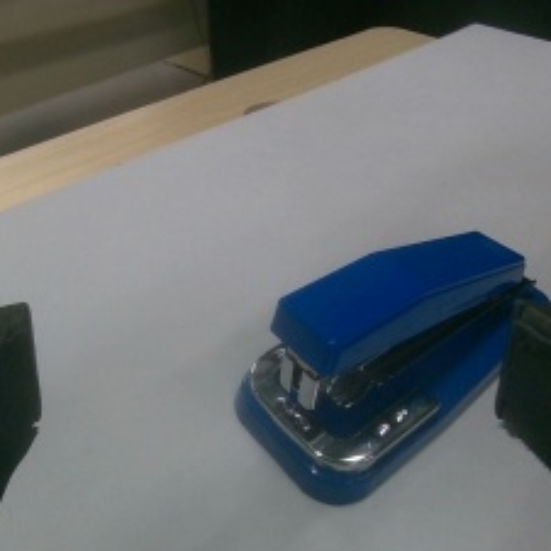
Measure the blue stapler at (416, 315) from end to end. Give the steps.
Actual span: about 11.4 cm
Edges: (267, 447), (498, 244)
Apparent span = sqrt((498 - 267)^2 + (447 - 244)^2) = 308 px
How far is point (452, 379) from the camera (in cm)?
18.7
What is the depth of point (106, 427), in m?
0.19
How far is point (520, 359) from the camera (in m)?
0.09
